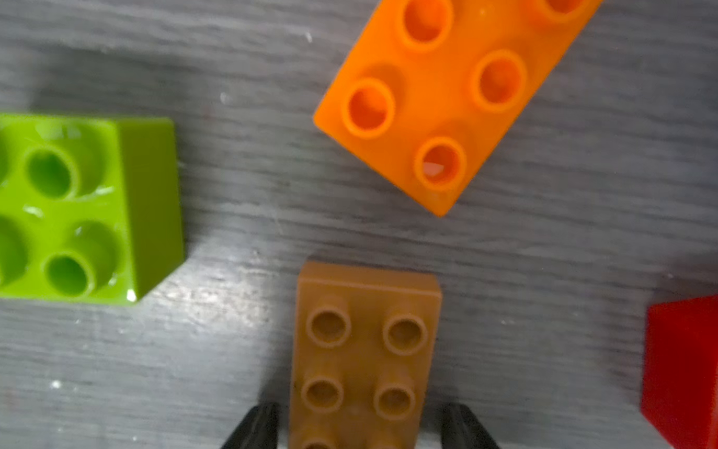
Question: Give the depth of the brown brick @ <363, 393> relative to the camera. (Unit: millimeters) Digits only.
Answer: 79

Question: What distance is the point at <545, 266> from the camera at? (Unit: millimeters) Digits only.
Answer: 80

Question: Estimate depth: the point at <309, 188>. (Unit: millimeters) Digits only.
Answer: 79

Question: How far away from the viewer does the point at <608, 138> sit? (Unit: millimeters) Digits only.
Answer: 71

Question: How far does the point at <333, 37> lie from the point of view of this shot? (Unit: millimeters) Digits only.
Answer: 70

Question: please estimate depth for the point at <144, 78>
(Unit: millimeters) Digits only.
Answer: 74

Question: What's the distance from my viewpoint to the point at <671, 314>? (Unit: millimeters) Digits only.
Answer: 78

